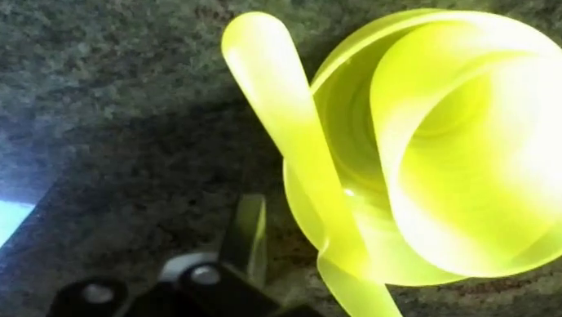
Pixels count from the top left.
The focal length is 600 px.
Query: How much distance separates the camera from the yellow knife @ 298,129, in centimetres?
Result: 21 centimetres
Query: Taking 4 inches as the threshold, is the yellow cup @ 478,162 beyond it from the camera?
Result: Yes
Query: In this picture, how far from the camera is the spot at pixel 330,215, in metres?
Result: 0.23 metres
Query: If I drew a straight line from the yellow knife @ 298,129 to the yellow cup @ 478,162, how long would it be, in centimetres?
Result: 9 centimetres
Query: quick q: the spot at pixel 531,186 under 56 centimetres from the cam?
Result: Yes
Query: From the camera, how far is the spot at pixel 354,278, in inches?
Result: 10 inches
